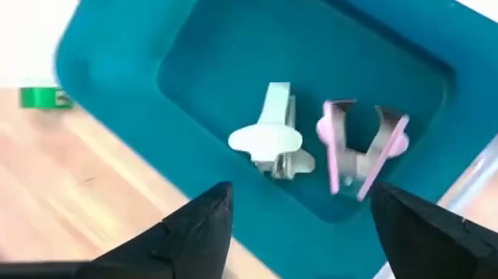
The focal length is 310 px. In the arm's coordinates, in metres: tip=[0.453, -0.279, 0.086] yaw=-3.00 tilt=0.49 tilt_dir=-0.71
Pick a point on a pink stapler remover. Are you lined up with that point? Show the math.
Pink stapler remover: at (346, 162)
Spot straight below the gripper: (336, 174)
Offset right in the image ~ 0.005 m
Offset up in the image ~ 0.006 m
Image right, in the arm's axes = (cos(yaw), sin(yaw)) = (cos(-3.00), sin(-3.00)) = (-0.990, -0.141)
Image up, in the arm's axes = (-sin(yaw), cos(yaw)) = (0.141, -0.990)
Move = offset right * image right + offset up * image up = 0.005 * (-0.990, -0.141) + 0.006 * (0.141, -0.990) = (-0.004, -0.007) m
New position = tip + move = (0.453, -0.279) + (-0.004, -0.007) = (0.449, -0.286) m
Distance to move = sqrt((-0.004)**2 + (-0.007)**2) = 0.008 m
Lined up (within 0.02 m)? 0.008 < 0.02, so yes
